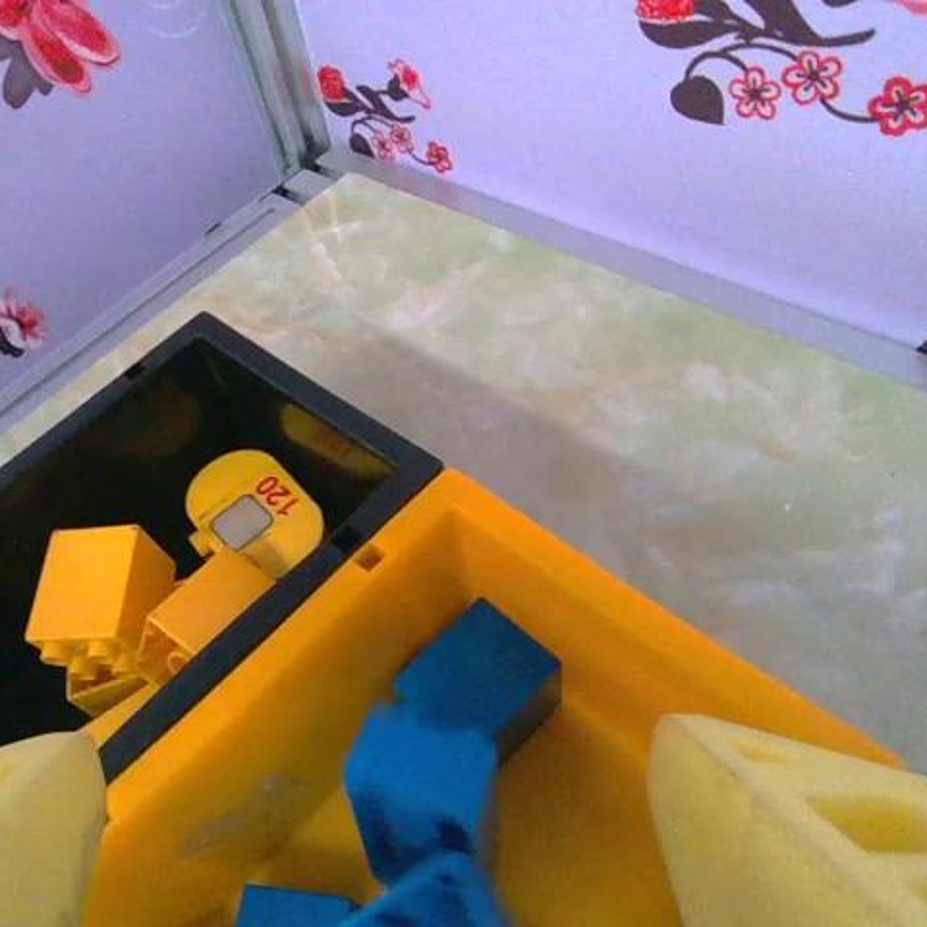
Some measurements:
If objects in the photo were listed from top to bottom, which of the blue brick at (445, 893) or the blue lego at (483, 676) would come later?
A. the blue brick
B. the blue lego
A
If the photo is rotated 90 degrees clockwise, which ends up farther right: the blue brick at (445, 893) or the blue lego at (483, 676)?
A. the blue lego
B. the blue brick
A
